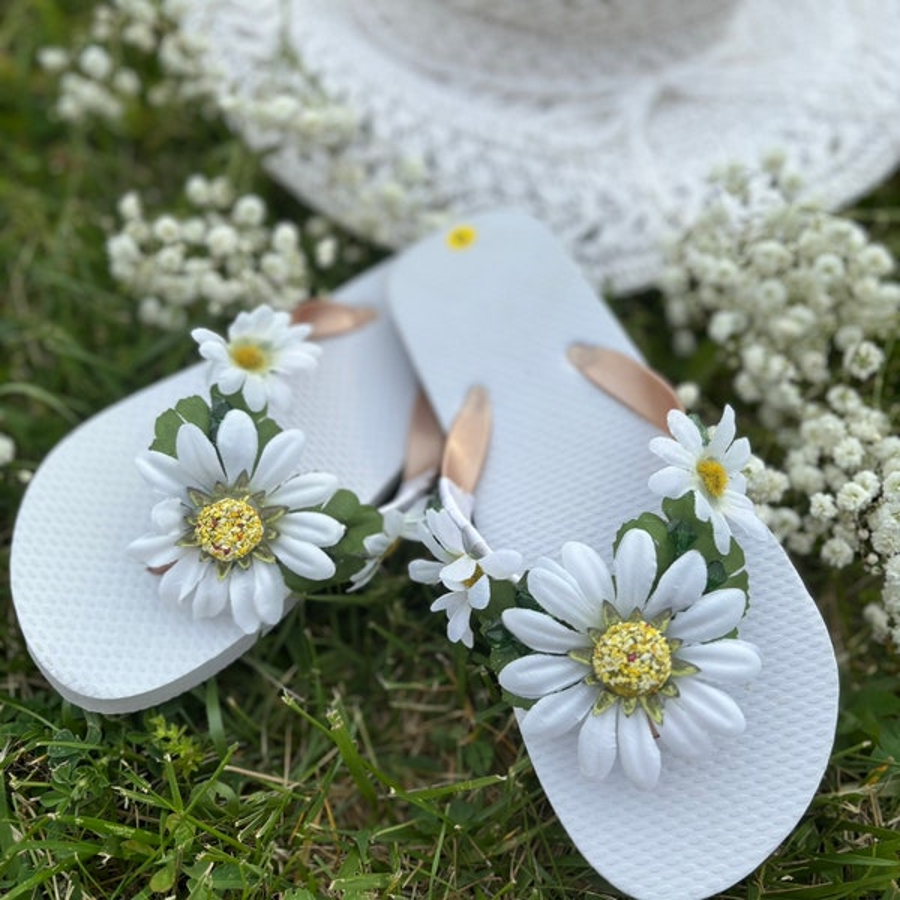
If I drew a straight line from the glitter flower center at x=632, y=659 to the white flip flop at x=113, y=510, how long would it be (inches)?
It comes to 8 inches.
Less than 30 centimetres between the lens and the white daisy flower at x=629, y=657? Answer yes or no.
no
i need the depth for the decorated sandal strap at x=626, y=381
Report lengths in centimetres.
The camera is 59 centimetres from the decorated sandal strap at x=626, y=381.
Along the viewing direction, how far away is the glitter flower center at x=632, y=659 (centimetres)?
The depth is 50 centimetres.
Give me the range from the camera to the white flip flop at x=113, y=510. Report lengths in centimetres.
That's 58 centimetres.
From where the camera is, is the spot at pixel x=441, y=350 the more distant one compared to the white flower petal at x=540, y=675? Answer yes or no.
yes
